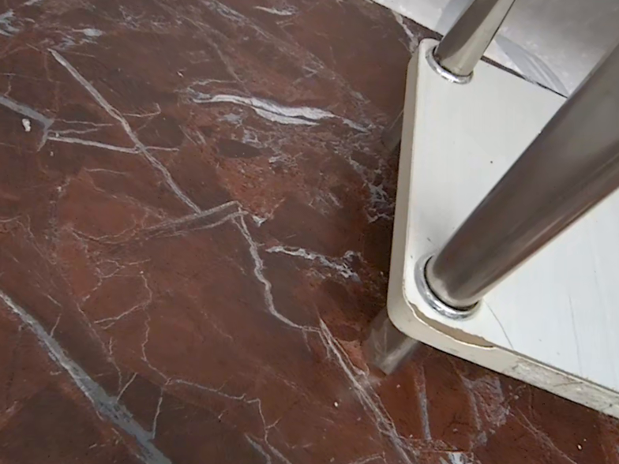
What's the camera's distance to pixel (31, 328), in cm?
About 22.5 centimetres.
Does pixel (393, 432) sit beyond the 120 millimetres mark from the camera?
Yes
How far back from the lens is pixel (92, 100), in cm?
I'd estimate 31.2 centimetres.
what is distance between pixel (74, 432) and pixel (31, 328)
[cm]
Estimated: 4.9 centimetres.
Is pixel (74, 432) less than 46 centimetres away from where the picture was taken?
Yes
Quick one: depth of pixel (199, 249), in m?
Roughly 0.280 metres from the viewpoint.
